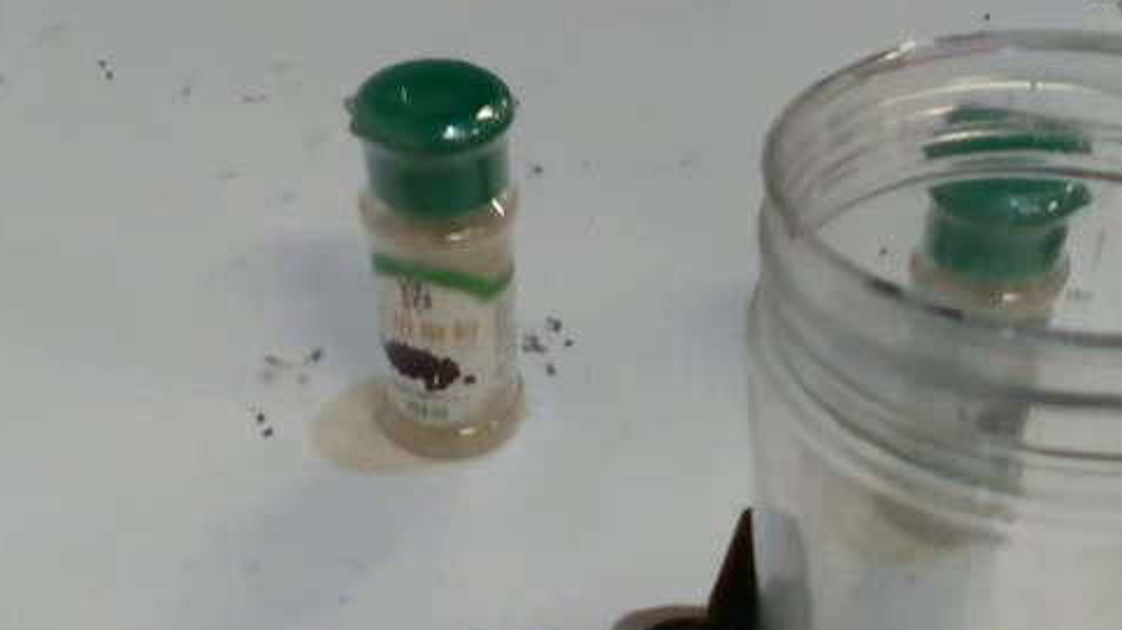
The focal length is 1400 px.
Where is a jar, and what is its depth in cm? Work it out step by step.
Position in the image: (428, 119)
Edges: (373, 260), (513, 257)
Size in pixels = sqrt((513 - 373)**2 + (260 - 257)**2) = 140 px
Real size ~ 3.3 cm
Distance from the camera = focal length * real size / size in pixels = 1400 * 3.3 / 140 = 33.0 cm
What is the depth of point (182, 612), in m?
0.337
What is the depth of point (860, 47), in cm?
55.5
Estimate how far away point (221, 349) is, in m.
0.409
